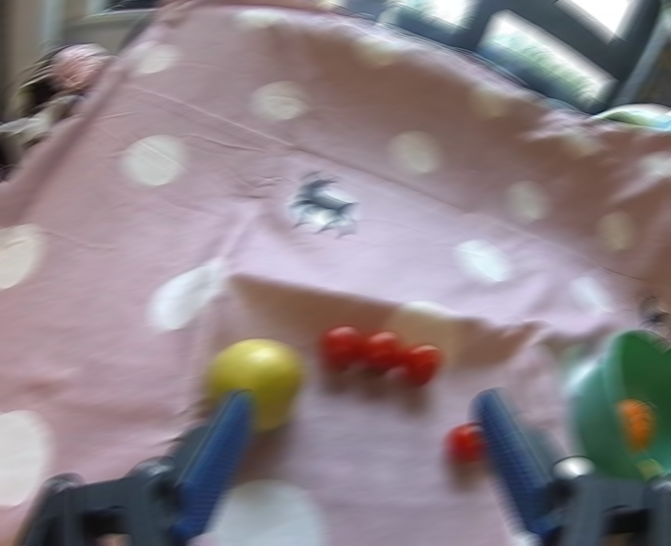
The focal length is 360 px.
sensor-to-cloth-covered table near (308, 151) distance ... 42 centimeters.
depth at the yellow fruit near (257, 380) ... 18 centimeters.
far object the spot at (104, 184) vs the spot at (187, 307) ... The spot at (104, 184).
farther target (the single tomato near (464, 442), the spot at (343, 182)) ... The spot at (343, 182).
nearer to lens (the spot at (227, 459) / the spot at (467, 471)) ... The spot at (227, 459).
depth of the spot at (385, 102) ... 47 centimeters.
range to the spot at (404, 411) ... 24 centimeters.
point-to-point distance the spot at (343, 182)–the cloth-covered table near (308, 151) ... 6 centimeters.
